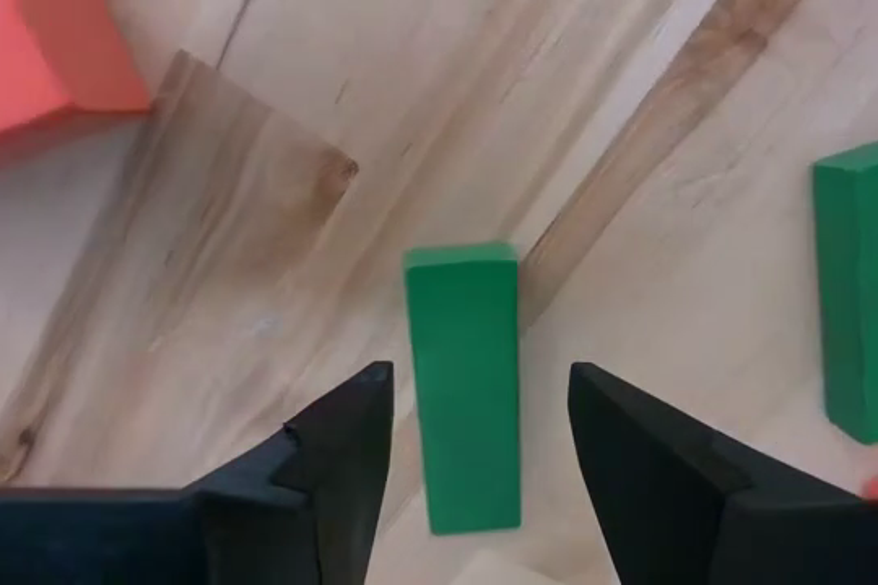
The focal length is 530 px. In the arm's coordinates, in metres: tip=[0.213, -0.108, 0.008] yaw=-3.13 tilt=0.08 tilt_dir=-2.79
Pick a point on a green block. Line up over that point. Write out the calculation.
Green block: at (464, 382)
Where the gripper would land: (483, 365)
Offset right in the image: about -0.005 m
Offset up in the image: about -0.005 m
Image right, in the arm's axes = (cos(yaw), sin(yaw)) = (cos(-3.13), sin(-3.13)) = (-1.000, -0.012)
Image up, in the arm's axes = (-sin(yaw), cos(yaw)) = (0.012, -1.000)
Move = offset right * image right + offset up * image up = -0.005 * (-1.000, -0.012) + (-0.005) * (0.012, -1.000) = (0.005, 0.005) m
Target = tip + move = (0.213, -0.108) + (0.005, 0.005) = (0.218, -0.103) m
Length of the move = sqrt(0.005^2 + 0.005^2) = 0.007 m
Already lined up (within 0.02 m)? 0.007 < 0.02, so yes
